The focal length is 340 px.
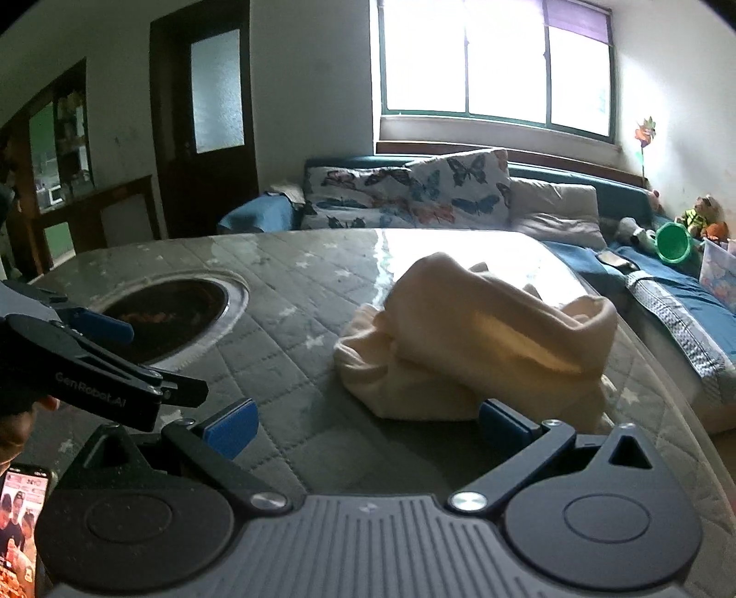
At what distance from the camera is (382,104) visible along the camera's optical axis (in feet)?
7.64

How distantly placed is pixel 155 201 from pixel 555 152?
3.13 meters

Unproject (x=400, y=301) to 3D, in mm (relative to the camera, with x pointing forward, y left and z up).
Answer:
(249, -23, 12)

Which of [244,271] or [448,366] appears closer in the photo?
[448,366]

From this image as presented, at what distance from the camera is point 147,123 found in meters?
1.86

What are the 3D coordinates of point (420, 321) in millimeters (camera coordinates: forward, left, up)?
(235, -36, -2)

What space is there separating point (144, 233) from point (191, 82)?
1.31 meters

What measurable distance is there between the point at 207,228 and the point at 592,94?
341.1 centimetres

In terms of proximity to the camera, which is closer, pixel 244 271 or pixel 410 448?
pixel 410 448

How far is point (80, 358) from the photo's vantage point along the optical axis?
10.6 cm

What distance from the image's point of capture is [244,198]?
2.28 m

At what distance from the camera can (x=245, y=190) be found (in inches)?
87.99

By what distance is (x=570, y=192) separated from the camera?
5.276 ft

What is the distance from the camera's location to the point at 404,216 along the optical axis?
1.73 metres

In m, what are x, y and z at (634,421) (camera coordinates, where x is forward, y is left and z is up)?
(0.204, -0.213, -0.082)

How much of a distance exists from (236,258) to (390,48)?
2.57m

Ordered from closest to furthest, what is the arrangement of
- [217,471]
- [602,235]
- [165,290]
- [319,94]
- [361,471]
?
[217,471]
[361,471]
[165,290]
[602,235]
[319,94]

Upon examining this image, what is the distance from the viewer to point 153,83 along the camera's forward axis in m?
1.70

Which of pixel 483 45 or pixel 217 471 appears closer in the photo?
pixel 217 471

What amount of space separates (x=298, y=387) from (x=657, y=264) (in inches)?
74.80

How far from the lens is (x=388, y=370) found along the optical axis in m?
0.25

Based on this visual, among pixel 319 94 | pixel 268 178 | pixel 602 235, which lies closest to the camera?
pixel 602 235

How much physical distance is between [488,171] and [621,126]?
1.67m
